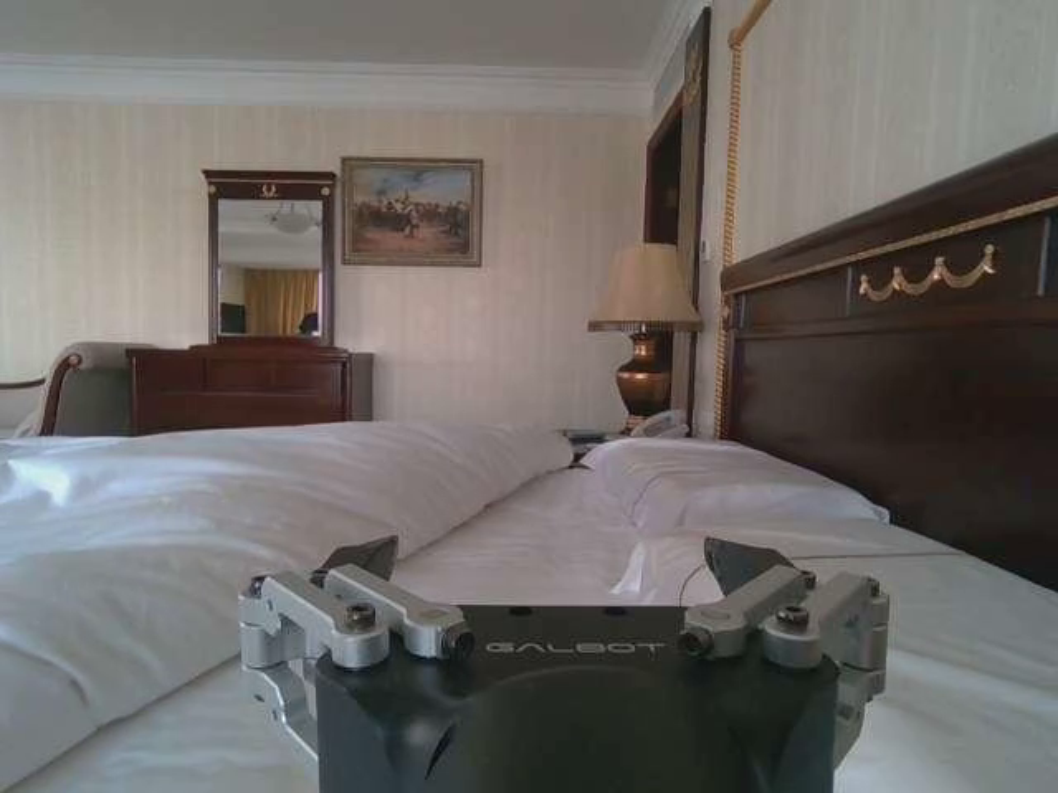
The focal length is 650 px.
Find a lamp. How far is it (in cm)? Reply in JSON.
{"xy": [645, 304], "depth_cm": 230.9}
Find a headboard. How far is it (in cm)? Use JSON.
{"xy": [890, 367], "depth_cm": 112.6}
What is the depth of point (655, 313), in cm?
229.0
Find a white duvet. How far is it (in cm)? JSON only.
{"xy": [134, 537], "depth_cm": 64.8}
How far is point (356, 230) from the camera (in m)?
3.68
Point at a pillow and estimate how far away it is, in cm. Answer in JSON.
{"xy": [670, 486], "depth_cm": 124.0}
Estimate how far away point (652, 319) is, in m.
2.29
